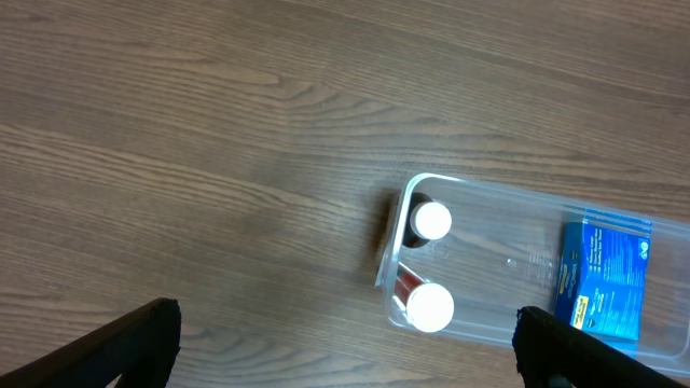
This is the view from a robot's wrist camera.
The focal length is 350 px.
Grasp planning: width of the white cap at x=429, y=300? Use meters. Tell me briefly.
The white cap at x=429, y=300 is approximately 0.033 m in width.
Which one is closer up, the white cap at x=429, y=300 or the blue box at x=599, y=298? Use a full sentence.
Weighing the white cap at x=429, y=300 against the blue box at x=599, y=298 for camera distance, the nearer is the white cap.
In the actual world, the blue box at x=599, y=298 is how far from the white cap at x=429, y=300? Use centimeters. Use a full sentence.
Measured in 3D, the distance from the blue box at x=599, y=298 to the white cap at x=429, y=300 is 23.9 cm.
